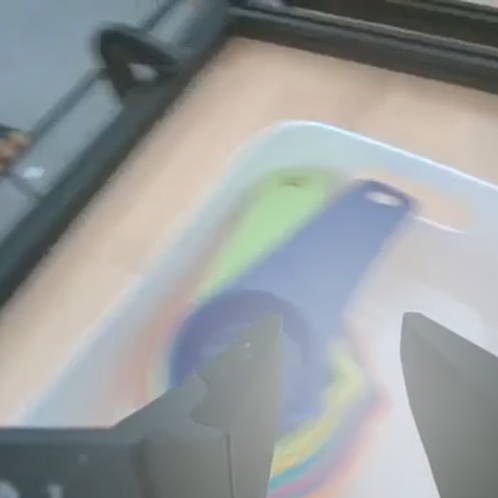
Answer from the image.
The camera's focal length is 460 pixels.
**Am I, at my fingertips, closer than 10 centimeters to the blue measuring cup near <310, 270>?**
yes

